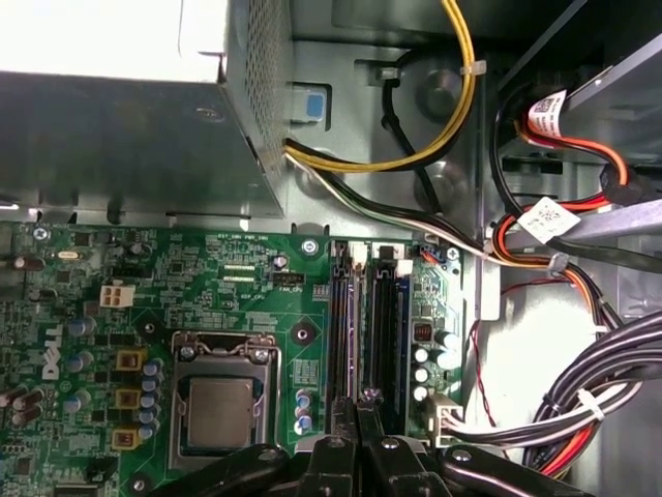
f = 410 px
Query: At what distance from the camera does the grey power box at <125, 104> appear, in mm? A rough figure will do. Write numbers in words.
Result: Seventy-five millimetres
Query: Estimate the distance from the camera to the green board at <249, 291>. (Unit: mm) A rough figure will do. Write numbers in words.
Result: Two hundred four millimetres
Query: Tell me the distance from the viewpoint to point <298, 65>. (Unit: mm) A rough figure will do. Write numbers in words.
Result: Two hundred twenty-four millimetres
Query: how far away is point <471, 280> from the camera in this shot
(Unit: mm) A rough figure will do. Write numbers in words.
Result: Two hundred seventeen millimetres
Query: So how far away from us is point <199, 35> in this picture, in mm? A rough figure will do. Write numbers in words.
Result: Sixty-six millimetres
